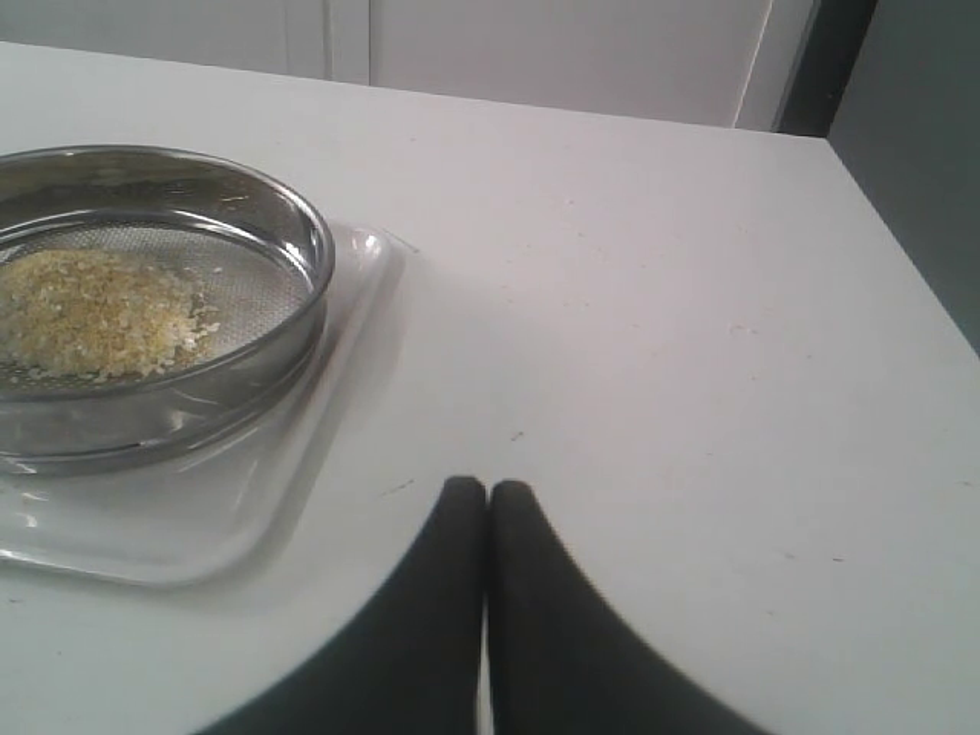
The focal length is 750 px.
Query: By how much, and which way, is the tray located at x=164, y=524 off to the side of the gripper?
(A) 12.3 centimeters to the left
(B) 12.3 centimeters to the right
Result: (A) 12.3 centimeters to the left
Query: Looking down the gripper's axis, how far ahead of the tips is the tray located at x=164, y=524?
(A) 66.7 centimeters
(B) 31.6 centimeters
(C) 15.0 centimeters
(D) 140.8 centimeters
Result: (C) 15.0 centimeters
Query: How far is it from the fingertips to the sieve located at x=205, y=218?
(A) 128.7 centimeters
(B) 55.4 centimeters
(C) 36.4 centimeters
(D) 84.5 centimeters
Result: (C) 36.4 centimeters
